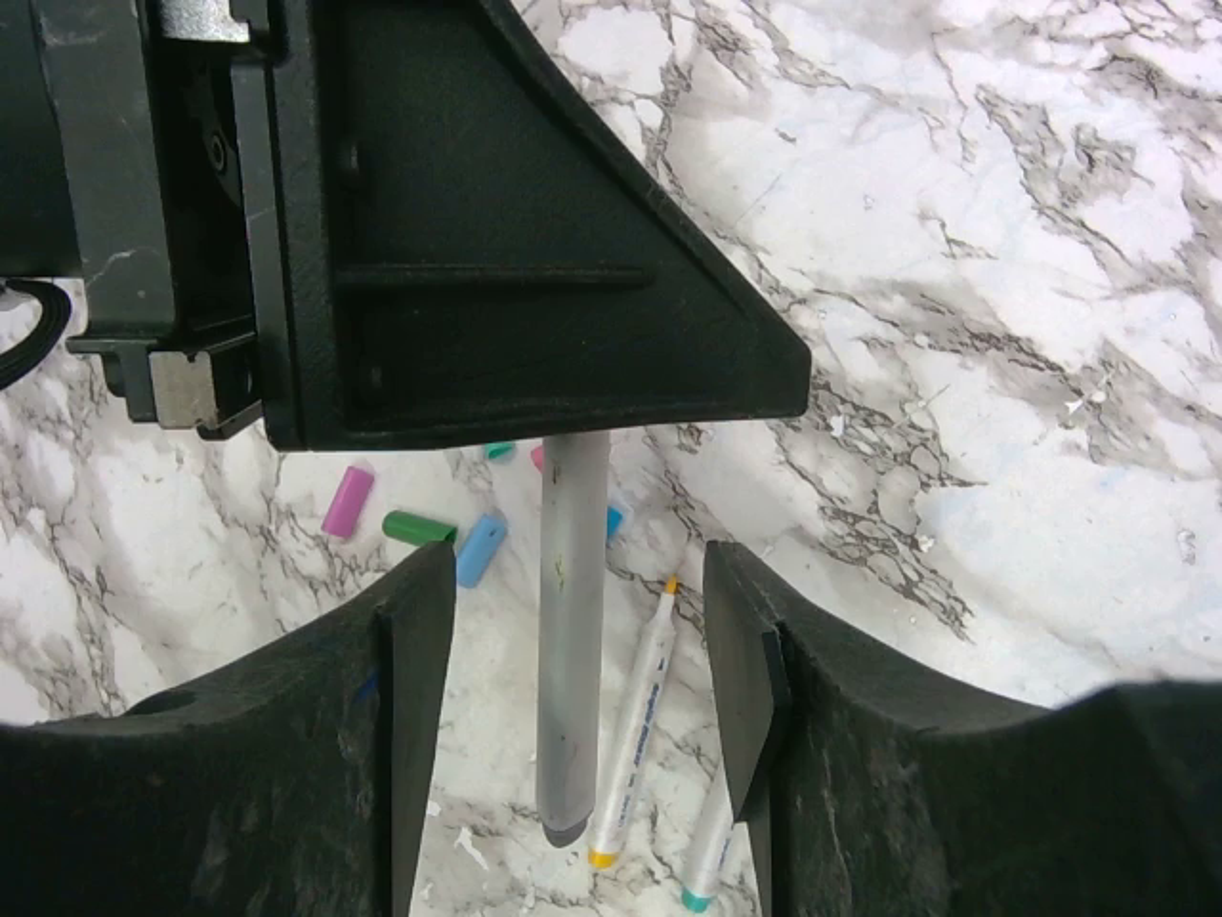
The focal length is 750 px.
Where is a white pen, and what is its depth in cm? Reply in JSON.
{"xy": [642, 692], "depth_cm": 28.6}
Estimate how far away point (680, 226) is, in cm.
11.6
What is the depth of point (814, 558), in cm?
29.0
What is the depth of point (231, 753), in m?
0.058
